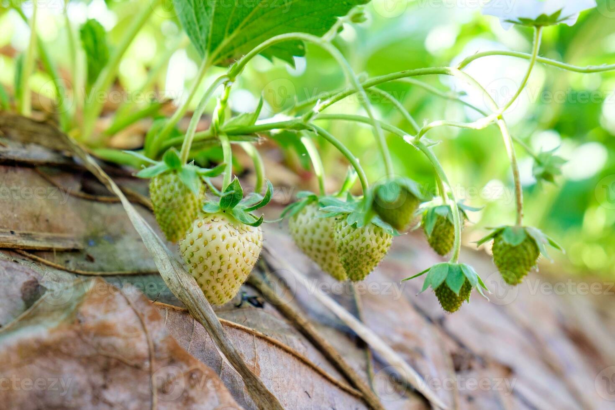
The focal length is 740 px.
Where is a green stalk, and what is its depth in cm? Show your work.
Location: (347, 73)
Edge pixels: (267, 40), (392, 163)
Span in pixels = sqrt((392 - 267)**2 + (163 - 40)**2) = 175 px
Actual span ~ 5.0 cm
Distance = focal length * actual span / span in pixels = 740 * 5.0 / 175 = 21.1 cm
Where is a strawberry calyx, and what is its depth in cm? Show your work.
Location: (178, 169)
Edge pixels: (125, 152), (219, 174)
Span in pixels = sqrt((219 - 125)**2 + (174 - 152)**2) = 97 px
Actual span ~ 2.7 cm
Distance = focal length * actual span / span in pixels = 740 * 2.7 / 97 = 20.6 cm
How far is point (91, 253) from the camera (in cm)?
23.5
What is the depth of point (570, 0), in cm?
20.3
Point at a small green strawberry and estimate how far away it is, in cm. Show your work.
Location: (224, 243)
Edge pixels: (206, 297), (240, 185)
Span in pixels = sqrt((240 - 206)**2 + (297 - 185)**2) = 117 px
Actual span ~ 3.5 cm
Distance = focal length * actual span / span in pixels = 740 * 3.5 / 117 = 22.1 cm
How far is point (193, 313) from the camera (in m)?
0.21
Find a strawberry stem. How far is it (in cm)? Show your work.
Location: (197, 118)
Edge pixels: (179, 157), (221, 75)
Span in pixels = sqrt((221 - 179)**2 + (157 - 75)**2) = 92 px
Actual span ~ 2.7 cm
Distance = focal length * actual span / span in pixels = 740 * 2.7 / 92 = 21.7 cm
